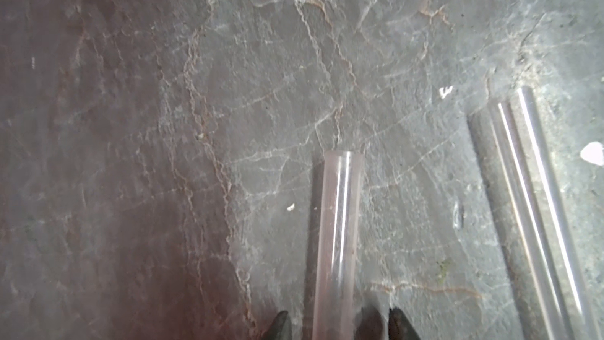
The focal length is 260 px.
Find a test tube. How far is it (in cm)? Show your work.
Pixel: (343, 163)
Endpoints: (316, 278), (353, 281)
Span in pixels = √((353 − 316)² + (281 − 278)²) = 37 px
Physical span ≈ 1.6 cm
Depth = focal length × physical span / span in pixels = 260 × 1.6 / 37 = 11.2 cm
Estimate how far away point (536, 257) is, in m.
0.100
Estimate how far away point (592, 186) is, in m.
0.099
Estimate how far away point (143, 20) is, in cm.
13.3
